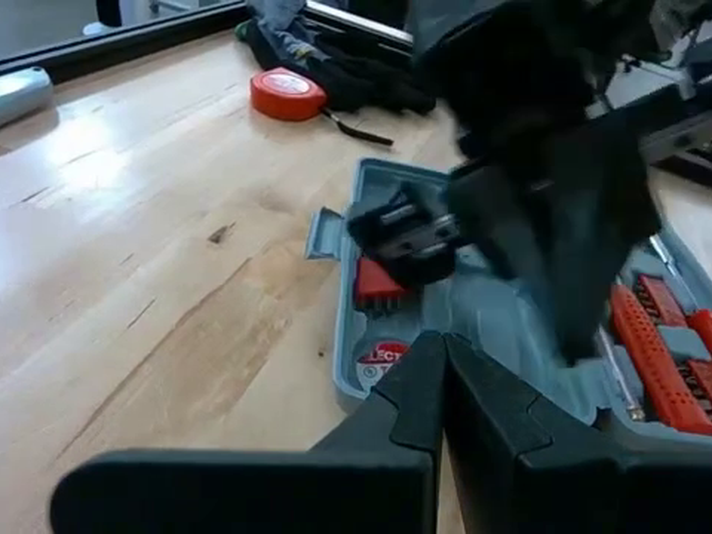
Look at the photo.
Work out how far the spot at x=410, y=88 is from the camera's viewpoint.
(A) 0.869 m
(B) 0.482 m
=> (B) 0.482 m
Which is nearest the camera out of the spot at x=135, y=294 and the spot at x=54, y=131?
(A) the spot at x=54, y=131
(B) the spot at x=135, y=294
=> (B) the spot at x=135, y=294
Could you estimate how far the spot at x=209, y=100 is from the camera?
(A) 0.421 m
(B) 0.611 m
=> (A) 0.421 m
